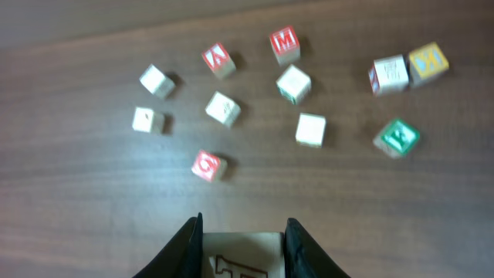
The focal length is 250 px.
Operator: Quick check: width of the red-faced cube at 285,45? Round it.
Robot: about 3 centimetres
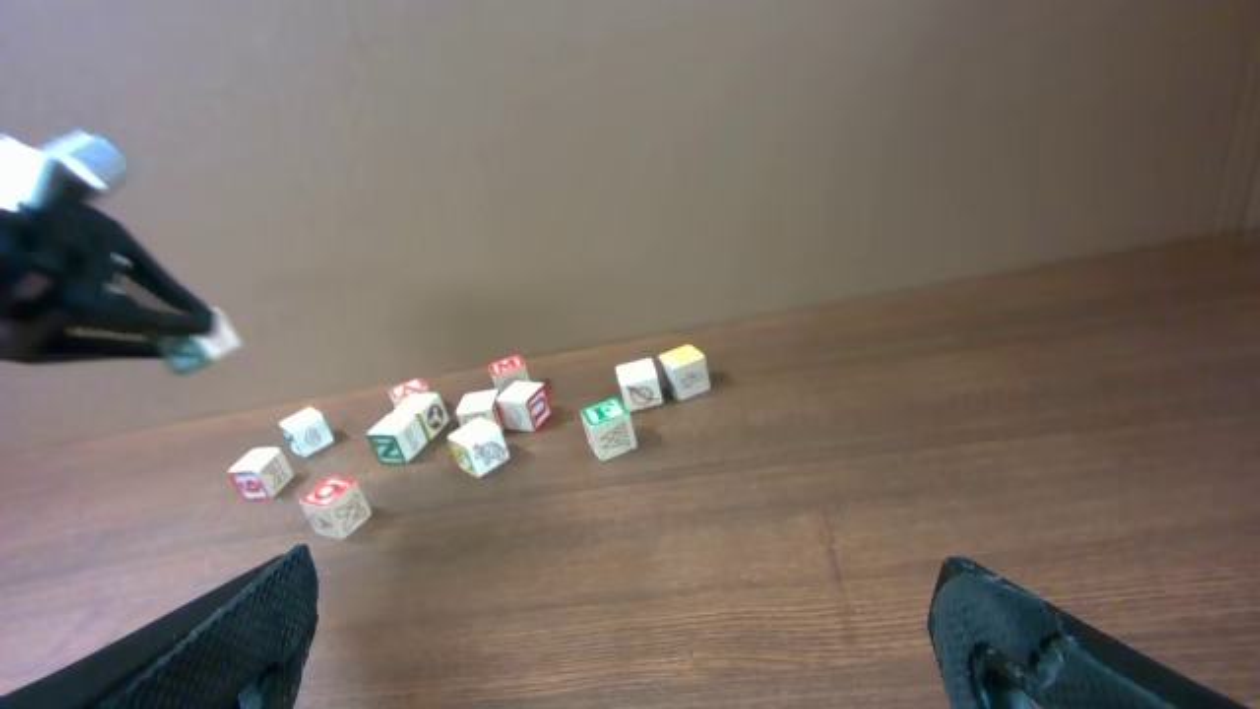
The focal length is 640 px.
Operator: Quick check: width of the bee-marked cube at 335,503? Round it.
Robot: about 4 centimetres
